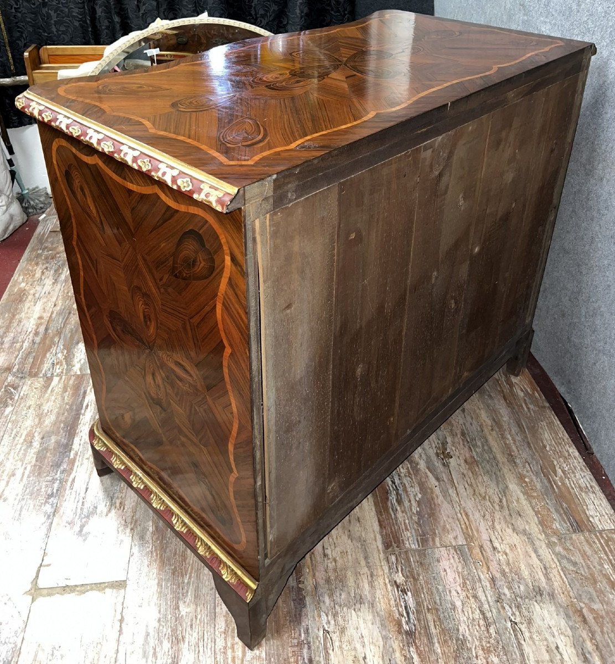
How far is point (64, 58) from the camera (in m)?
2.229
